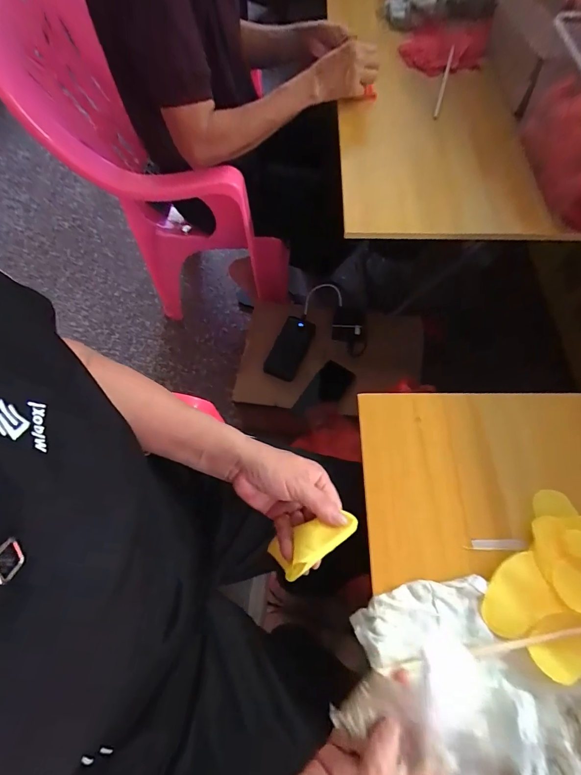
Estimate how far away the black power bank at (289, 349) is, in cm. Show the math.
Opposite edges: (303, 317), (273, 377)
True size ≈ 15.4 cm
Size in the image = √((303 - 273)² + (377 - 317)²) = 67 px
Focal length ≈ 370 px
Distance from the camera = focal length × true size / size in the image = 370 × 15.4 / 67 = 85.0 cm
